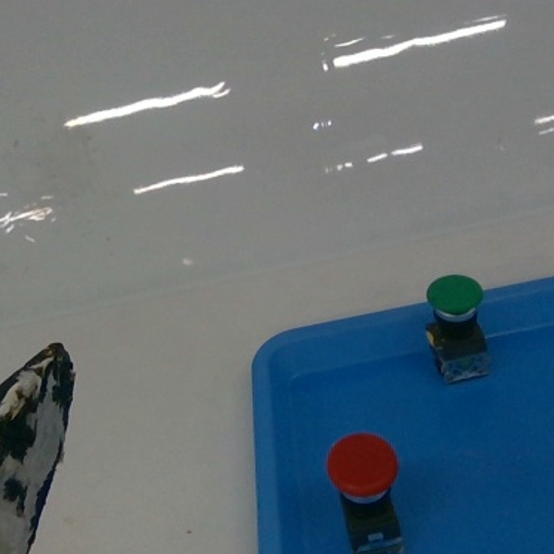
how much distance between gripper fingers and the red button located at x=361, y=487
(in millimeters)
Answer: About 239 millimeters from the red button located at x=361, y=487.
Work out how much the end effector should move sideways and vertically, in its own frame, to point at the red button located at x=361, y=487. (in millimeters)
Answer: The sideways and vertical offset from the gripper's axis to the red button located at x=361, y=487 is 41 millimeters right and 204 millimeters down.
